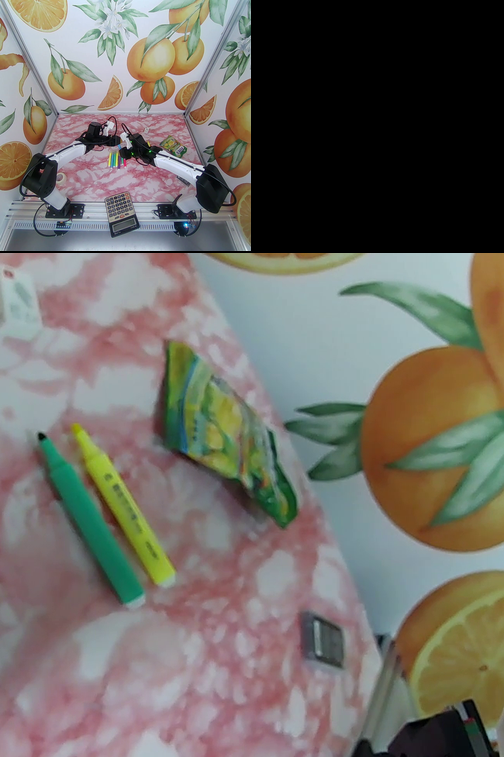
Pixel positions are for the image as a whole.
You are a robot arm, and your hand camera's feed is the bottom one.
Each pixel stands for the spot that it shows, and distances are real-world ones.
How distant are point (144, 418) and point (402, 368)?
0.37 m

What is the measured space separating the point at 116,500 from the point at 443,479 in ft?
1.53

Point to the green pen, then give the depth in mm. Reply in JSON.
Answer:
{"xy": [90, 517], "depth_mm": 303}

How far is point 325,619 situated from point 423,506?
0.769 ft

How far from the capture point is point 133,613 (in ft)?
1.06

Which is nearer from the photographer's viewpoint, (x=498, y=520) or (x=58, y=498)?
(x=58, y=498)

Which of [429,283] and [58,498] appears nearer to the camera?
[58,498]

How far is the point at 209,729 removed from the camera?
13.67 inches

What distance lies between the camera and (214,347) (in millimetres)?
552

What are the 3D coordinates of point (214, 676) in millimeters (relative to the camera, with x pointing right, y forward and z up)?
(-25, 369, -124)

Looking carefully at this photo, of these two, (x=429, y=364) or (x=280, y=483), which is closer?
(x=280, y=483)

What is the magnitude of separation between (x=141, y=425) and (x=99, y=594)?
0.15m

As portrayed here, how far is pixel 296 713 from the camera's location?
1.485 feet

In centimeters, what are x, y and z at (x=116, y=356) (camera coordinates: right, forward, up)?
(-10.4, 39.9, 12.0)

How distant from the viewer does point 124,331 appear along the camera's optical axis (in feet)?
1.39

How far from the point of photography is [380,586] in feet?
2.40

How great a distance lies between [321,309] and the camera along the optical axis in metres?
0.63

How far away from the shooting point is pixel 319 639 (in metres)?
0.51
